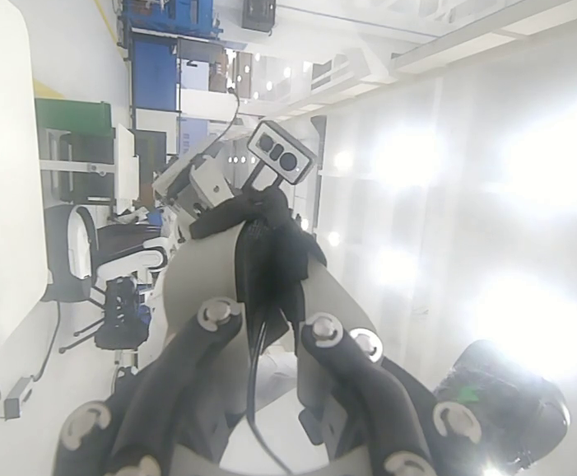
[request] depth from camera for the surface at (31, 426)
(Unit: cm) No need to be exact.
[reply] 267 centimetres
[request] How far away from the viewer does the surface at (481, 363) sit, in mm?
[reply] 668 millimetres
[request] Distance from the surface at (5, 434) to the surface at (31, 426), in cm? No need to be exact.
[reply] 41 centimetres
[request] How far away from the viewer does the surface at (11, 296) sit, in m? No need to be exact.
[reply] 0.69 metres
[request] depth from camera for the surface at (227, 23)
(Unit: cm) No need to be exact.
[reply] 626 centimetres
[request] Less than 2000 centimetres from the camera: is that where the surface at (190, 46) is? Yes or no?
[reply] yes
